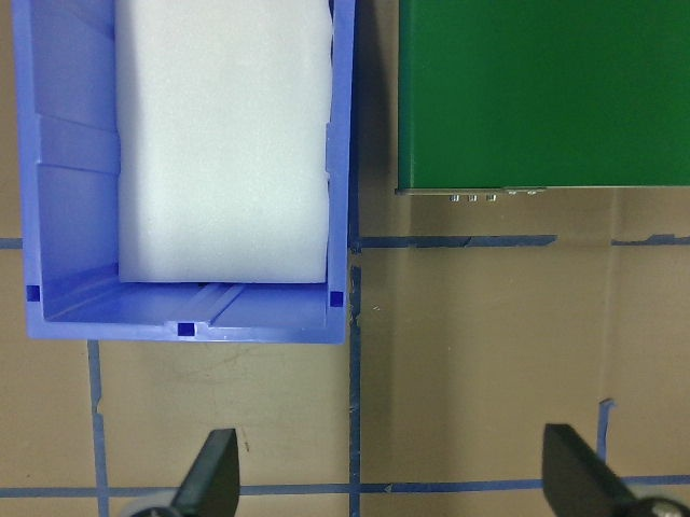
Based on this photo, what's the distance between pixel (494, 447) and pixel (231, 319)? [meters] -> ~0.305 meters.
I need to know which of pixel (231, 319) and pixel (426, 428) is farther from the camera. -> Pixel (426, 428).
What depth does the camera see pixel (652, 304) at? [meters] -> ~0.472 meters.
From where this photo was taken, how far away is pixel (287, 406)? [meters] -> ~0.480 meters.
